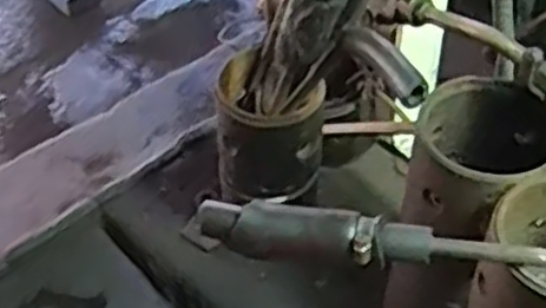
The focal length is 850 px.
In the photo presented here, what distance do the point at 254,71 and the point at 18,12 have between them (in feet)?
7.779

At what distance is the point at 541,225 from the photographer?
19.88 inches

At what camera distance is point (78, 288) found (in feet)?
2.358

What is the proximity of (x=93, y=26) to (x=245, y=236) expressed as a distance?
2399 mm

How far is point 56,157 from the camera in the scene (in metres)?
2.043

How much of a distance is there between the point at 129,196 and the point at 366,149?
219 mm

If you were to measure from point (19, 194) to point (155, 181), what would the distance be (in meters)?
1.291

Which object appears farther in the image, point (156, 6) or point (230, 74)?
point (156, 6)

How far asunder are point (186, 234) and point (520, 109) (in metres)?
0.322

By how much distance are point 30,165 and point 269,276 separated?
143.6 cm

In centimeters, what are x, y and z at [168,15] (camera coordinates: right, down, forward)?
(-34.7, -45.9, 286.2)

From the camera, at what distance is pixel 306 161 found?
65.5cm

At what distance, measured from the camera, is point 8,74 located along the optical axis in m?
2.623

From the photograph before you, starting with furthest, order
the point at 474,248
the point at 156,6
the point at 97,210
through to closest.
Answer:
the point at 156,6 > the point at 97,210 > the point at 474,248

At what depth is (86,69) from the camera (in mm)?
2622

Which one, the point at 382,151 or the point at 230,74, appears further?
the point at 382,151

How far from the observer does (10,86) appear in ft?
8.503

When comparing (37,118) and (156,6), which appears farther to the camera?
(156,6)

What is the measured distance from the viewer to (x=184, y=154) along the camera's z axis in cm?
82.3

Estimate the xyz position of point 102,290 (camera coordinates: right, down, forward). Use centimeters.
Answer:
(-14.2, 11.4, 71.8)

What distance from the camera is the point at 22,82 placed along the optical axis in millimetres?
2597

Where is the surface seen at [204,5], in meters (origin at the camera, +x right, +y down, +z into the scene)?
(-0.228, -0.498, 2.879)

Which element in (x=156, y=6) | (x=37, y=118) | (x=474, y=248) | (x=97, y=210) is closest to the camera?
(x=474, y=248)
